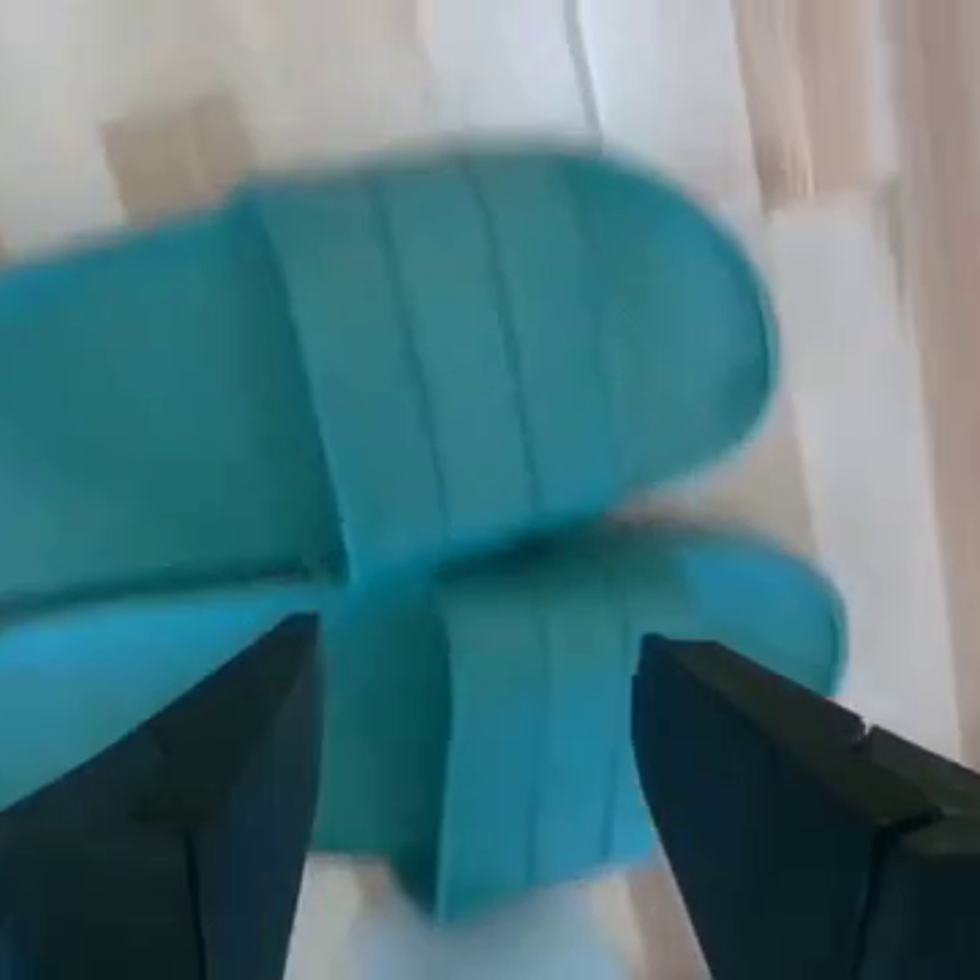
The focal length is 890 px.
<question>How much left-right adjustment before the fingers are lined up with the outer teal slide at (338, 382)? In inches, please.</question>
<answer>Left: 0.9 in</answer>
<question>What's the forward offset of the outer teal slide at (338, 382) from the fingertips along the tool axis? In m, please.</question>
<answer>0.094 m</answer>
